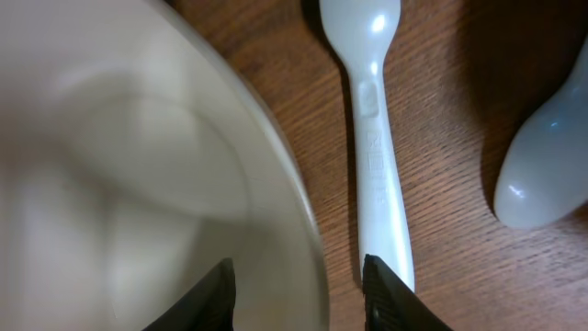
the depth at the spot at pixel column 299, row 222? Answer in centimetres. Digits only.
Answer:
13.2
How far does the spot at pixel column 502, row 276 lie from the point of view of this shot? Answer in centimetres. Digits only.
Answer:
12.6
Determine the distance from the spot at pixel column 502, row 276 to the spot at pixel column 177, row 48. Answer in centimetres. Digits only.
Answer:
16.5
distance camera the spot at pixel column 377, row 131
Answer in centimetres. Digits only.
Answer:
11.3
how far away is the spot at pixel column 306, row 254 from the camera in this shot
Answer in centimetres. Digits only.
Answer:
13.5
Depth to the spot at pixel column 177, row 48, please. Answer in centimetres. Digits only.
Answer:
11.9
